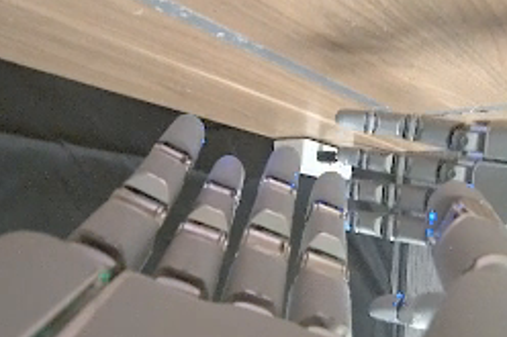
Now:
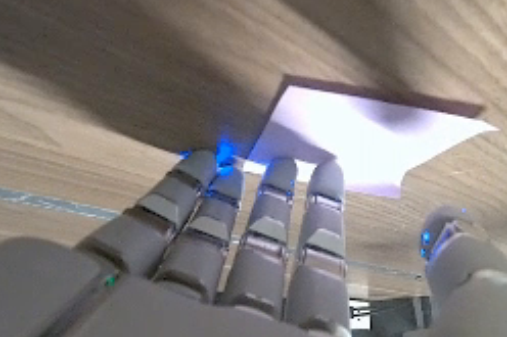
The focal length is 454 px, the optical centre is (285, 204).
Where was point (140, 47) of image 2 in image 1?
out of view
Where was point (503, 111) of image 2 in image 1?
out of view
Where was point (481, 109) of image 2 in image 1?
out of view
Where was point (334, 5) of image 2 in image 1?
out of view
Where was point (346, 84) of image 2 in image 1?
out of view
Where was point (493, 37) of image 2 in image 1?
out of view
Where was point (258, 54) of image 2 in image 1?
out of view
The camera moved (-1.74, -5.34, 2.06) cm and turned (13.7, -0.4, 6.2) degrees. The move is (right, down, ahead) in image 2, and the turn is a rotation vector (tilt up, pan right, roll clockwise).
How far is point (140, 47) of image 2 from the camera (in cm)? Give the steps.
Match in image 1: out of view, so can't triangulate
Depth by eye ≈ 12.5 cm
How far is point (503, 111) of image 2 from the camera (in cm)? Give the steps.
Match in image 1: out of view, so can't triangulate
Depth by eye ≈ 15.6 cm
